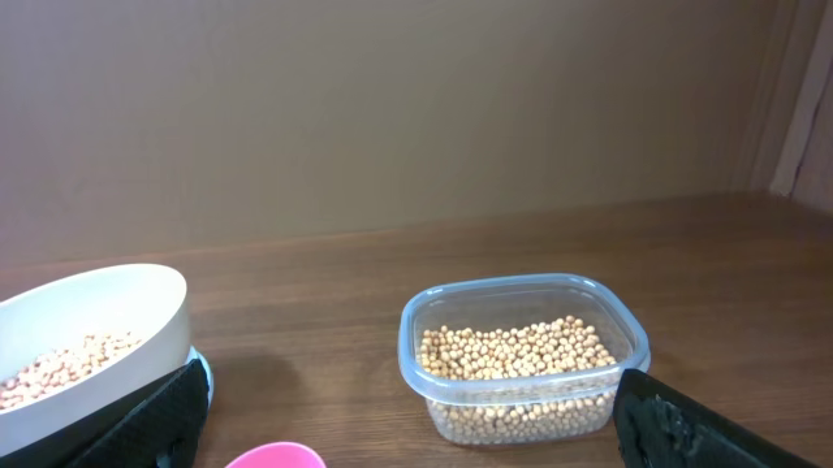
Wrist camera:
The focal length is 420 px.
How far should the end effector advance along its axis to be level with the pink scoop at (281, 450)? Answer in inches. 4.5
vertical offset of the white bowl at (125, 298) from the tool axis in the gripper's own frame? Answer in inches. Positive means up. -5.3
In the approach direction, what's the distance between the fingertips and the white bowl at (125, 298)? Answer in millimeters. 240
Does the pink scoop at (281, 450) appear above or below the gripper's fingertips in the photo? below
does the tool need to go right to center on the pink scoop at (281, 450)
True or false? false
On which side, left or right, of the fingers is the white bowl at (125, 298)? left
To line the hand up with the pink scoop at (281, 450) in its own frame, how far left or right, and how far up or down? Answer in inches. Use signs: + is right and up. -3.3, -6.5
